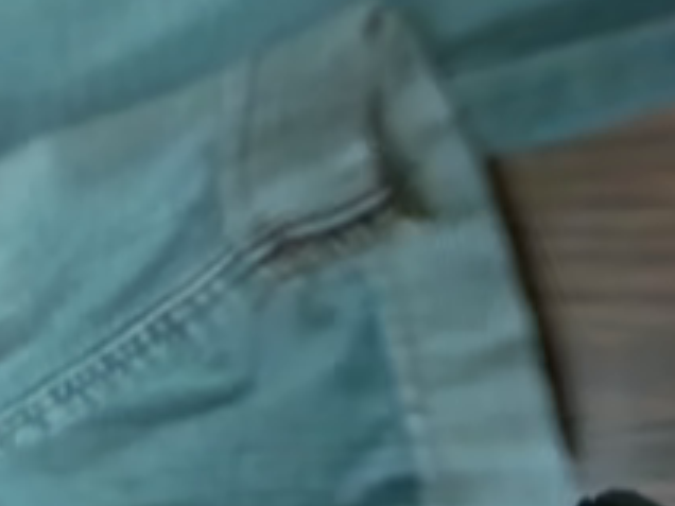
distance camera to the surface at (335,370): 27.0 centimeters
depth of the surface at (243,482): 28.5 centimeters
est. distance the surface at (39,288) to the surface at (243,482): 7.8 centimeters
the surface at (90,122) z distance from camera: 26.0 centimeters
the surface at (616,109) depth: 24.1 centimeters
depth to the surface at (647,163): 24.4 centimeters
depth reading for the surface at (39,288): 25.3 centimeters
